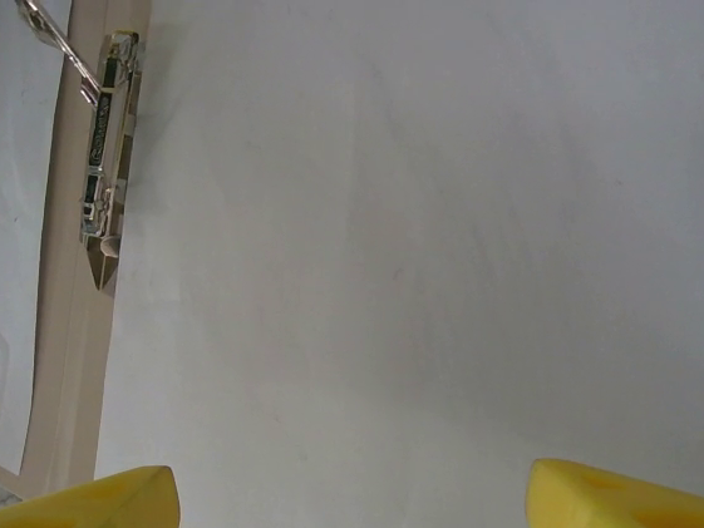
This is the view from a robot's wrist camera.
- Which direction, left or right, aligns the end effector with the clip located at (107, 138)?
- That's left.
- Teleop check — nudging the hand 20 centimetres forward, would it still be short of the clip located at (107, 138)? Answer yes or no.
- No
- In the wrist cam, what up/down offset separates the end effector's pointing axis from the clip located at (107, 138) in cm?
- Shift 4.9 centimetres up to line up.
